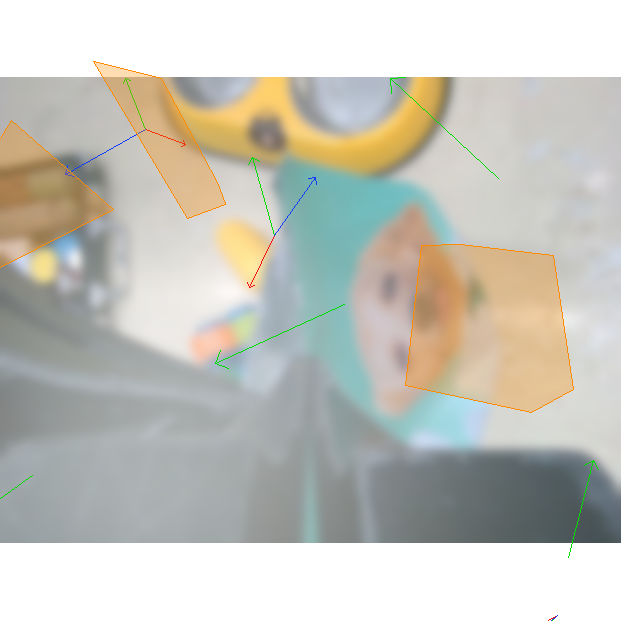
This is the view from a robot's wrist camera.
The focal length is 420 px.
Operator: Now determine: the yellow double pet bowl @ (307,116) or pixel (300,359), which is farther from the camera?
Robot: The yellow double pet bowl @ (307,116)
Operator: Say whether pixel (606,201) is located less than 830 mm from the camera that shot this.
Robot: Yes
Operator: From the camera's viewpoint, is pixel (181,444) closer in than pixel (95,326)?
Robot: Yes
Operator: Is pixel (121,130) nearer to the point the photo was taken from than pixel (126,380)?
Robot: No
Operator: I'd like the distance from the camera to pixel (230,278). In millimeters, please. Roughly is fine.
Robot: 551 mm
